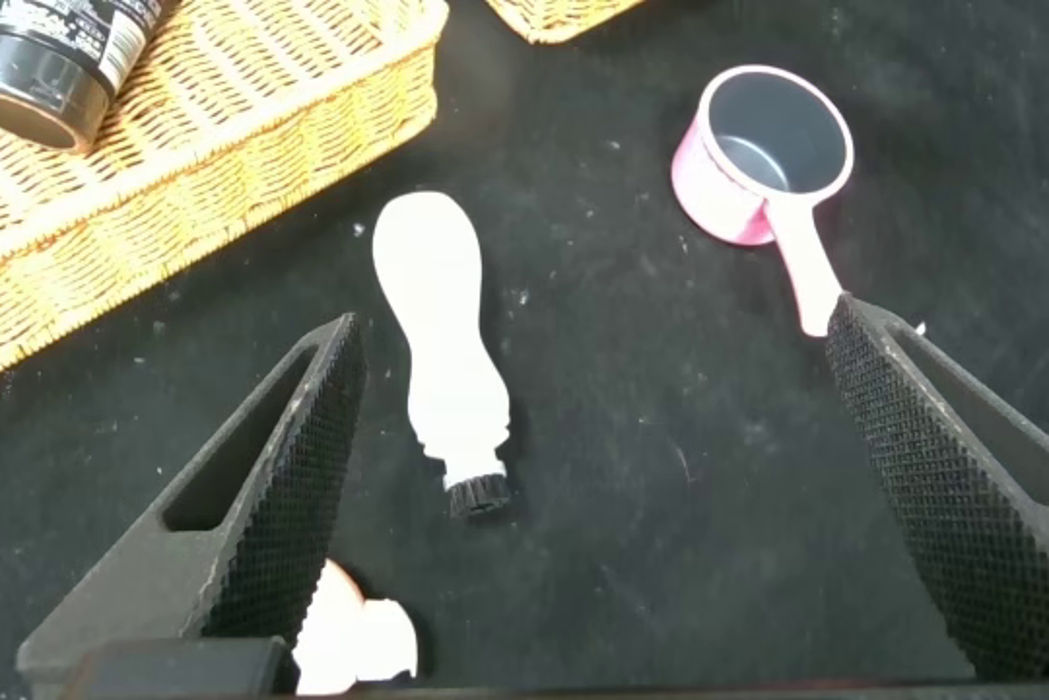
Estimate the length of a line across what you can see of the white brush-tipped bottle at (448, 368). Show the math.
Physical size ≈ 14.7 cm
Edge pixels: (414, 193), (477, 510)
Apparent size = sqrt((477 - 414)^2 + (510 - 193)^2) = 323 px
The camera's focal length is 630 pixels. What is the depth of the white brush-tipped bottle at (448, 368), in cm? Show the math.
Distance from the camera = focal length * physical size / apparent size = 630 * 14.7 / 323 = 28.7 cm
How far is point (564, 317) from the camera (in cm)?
32.2
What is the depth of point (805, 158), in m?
0.354
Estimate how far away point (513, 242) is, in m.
0.334
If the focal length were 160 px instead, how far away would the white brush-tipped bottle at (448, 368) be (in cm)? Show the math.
Distance from the camera = focal length * physical size / apparent size = 160 * 14.7 / 323 = 7.3 cm
